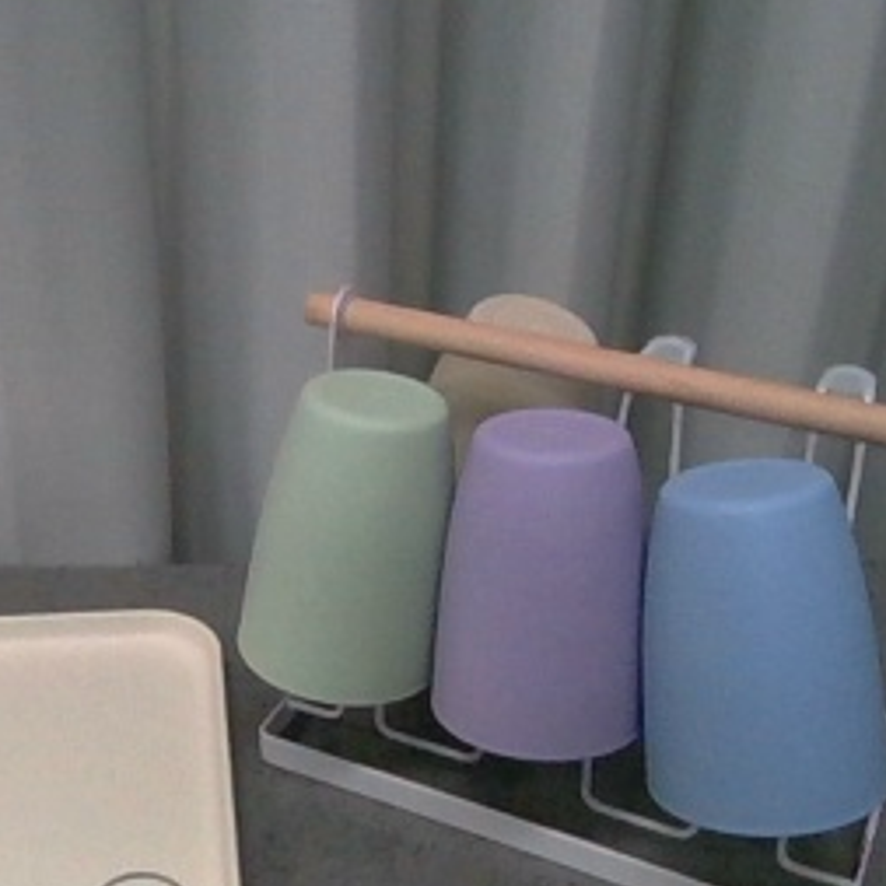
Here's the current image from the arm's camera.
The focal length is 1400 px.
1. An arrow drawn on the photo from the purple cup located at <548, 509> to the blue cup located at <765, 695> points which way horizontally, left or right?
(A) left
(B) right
B
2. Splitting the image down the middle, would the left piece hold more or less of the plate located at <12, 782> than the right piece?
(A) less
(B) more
B
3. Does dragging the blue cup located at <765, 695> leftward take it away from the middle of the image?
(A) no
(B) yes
A
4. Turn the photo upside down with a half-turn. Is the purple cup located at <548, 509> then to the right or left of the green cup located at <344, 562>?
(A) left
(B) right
A
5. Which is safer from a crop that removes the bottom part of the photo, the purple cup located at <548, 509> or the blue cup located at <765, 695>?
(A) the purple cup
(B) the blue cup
A
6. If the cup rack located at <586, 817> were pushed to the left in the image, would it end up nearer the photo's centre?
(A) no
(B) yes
B
